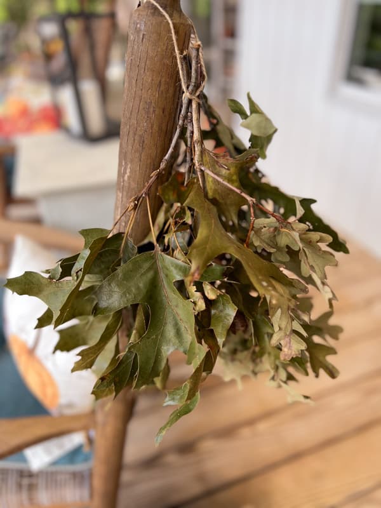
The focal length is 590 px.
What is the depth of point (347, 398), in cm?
123.6
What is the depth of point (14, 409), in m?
1.106
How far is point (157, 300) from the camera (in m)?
0.682
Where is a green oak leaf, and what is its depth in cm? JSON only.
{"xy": [248, 260], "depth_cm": 63.9}
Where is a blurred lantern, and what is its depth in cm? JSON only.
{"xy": [79, 70], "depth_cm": 145.8}
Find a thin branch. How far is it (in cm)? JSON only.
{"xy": [244, 195], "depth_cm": 65.7}
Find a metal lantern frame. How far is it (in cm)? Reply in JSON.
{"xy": [72, 69], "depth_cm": 141.4}
